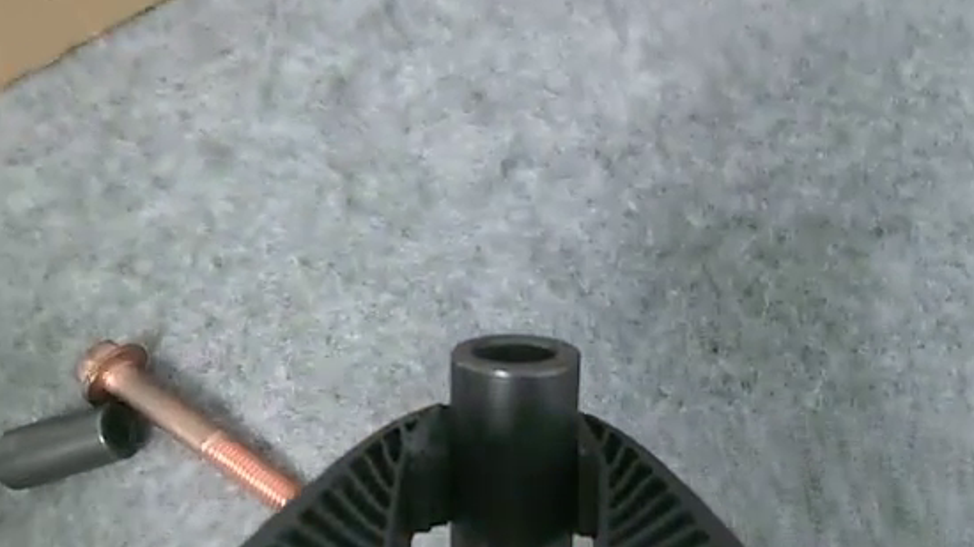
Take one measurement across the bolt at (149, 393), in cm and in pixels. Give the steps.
True size ~ 6.0 cm
Edges: (85, 356), (265, 460)
Size in the image = sqrt((265 - 85)**2 + (460 - 356)**2) = 208 px
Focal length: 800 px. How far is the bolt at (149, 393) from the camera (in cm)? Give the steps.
Depth = focal length * true size / size in the image = 800 * 6.0 / 208 = 23.1 cm
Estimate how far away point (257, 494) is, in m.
0.226
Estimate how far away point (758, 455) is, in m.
0.216
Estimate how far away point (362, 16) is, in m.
0.265
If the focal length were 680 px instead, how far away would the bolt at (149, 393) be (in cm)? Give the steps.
Depth = focal length * true size / size in the image = 680 * 6.0 / 208 = 19.6 cm
